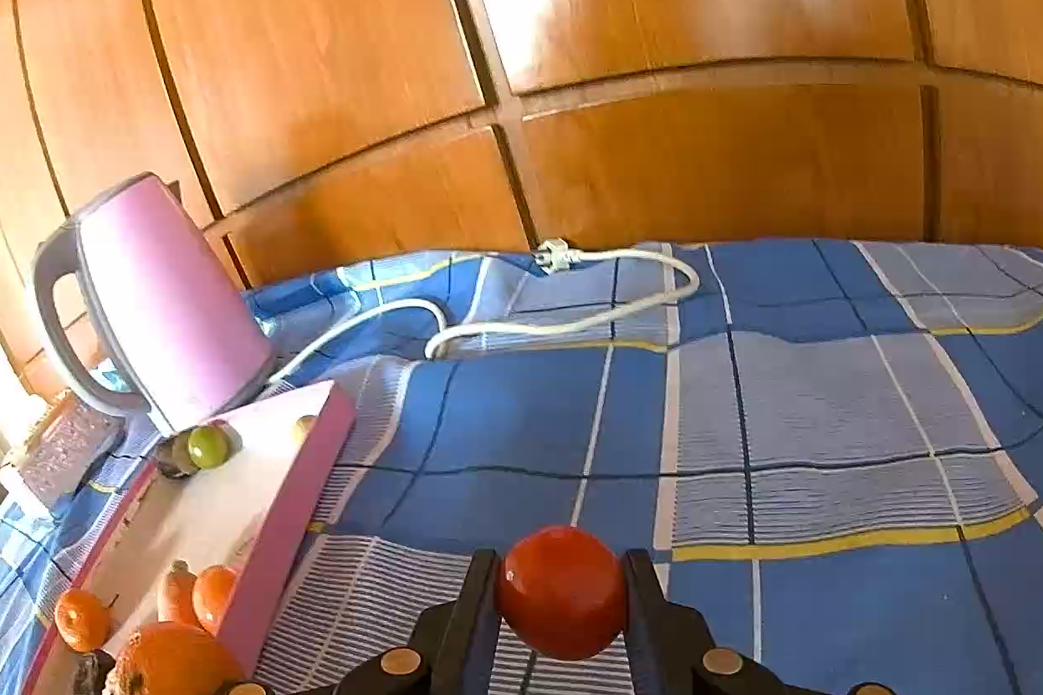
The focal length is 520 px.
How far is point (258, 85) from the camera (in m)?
0.387
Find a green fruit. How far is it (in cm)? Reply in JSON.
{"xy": [210, 447], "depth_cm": 32.0}
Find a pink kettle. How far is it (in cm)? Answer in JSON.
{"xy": [177, 330], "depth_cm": 34.5}
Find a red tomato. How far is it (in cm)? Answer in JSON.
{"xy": [559, 583], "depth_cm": 10.4}
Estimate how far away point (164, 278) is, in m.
0.326
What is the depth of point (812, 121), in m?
0.344
